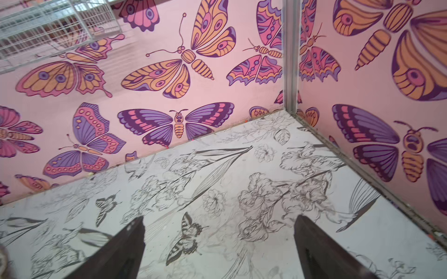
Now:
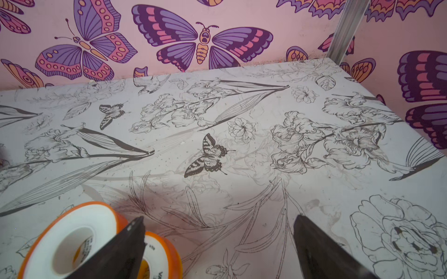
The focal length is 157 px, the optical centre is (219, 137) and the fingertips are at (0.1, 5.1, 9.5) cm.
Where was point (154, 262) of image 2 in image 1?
out of view
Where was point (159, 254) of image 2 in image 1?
out of view
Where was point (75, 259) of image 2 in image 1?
out of view
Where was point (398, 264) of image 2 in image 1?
out of view
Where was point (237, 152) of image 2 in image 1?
[210, 228]
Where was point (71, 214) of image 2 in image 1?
out of view
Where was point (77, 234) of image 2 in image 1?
out of view
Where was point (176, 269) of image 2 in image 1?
out of view
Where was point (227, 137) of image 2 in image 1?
[202, 213]
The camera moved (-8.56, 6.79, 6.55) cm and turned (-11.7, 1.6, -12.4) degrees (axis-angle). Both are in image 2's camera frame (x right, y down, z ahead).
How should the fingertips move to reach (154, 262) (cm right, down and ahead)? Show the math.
In image 1: out of view, so can't triangulate
Depth ≈ 14.0 cm
Right of the camera ≈ -5.8 cm
Down from the camera ≈ 10.4 cm
Offset = (right, down, depth) - fingertips = (-5.8, 10.4, 14.0) - (0.1, 5.1, 9.5) = (-5.9, 5.3, 4.5) cm
Between the fingers? no
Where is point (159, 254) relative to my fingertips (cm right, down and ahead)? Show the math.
In image 1: out of view, so can't triangulate
Depth ≈ 14.3 cm
Right of the camera ≈ -5.5 cm
Down from the camera ≈ 10.0 cm
Offset = (right, down, depth) - fingertips = (-5.5, 10.0, 14.3) - (0.1, 5.1, 9.5) = (-5.6, 4.9, 4.8) cm
Between the fingers? no
